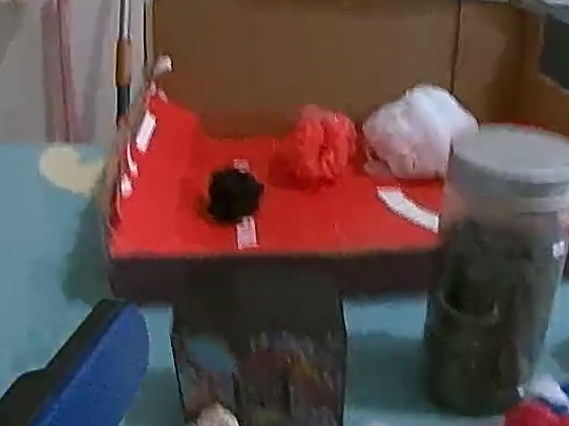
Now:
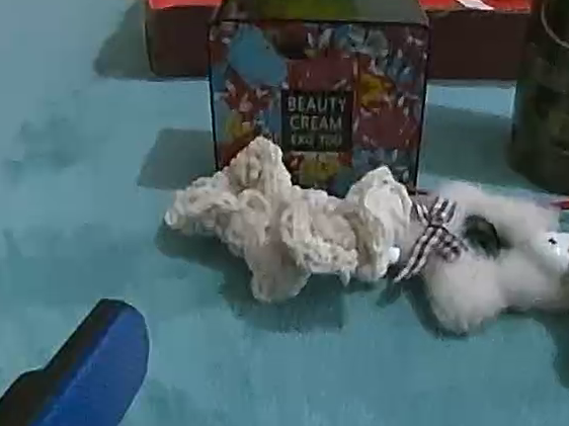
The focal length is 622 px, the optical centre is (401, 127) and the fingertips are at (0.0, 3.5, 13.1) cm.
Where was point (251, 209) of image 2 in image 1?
out of view
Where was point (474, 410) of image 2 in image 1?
out of view
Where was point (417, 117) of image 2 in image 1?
[340, 383]
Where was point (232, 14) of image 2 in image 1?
[187, 321]
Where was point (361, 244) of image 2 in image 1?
out of view
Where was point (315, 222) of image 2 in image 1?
out of view
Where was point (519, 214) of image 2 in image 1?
out of view
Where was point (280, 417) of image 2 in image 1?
out of view
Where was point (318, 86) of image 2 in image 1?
[260, 370]
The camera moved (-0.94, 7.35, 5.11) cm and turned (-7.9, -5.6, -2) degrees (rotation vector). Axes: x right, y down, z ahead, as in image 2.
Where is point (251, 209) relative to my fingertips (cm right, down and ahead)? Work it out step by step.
Match in image 1: out of view, so can't triangulate
Estimated depth ≈ 16.9 cm
Right of the camera = (x − centre x) × depth ÷ focal length = (251 − 401) × 16.9 ÷ 622 = -4.1 cm
Down from the camera = (y − centre y) × depth ÷ focal length = (209 − 127) × 16.9 ÷ 622 = 2.2 cm
From the fingertips = (right, down, depth) − fingertips = (-4.1, 2.2, 16.9) − (0.0, 3.5, 13.1) = (-4.1, -1.3, 3.8) cm
Would closing now pinch that exact spot? no
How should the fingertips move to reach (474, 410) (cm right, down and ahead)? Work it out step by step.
Match in image 1: out of view, so can't triangulate
Estimated depth ≈ 13.8 cm
Right of the camera ≈ 1.7 cm
Down from the camera ≈ 6.8 cm
From the fingertips = (right, down, depth) − fingertips = (1.7, 6.8, 13.8) − (0.0, 3.5, 13.1) = (1.7, 3.3, 0.7) cm
Would closing now pinch that exact spot? no
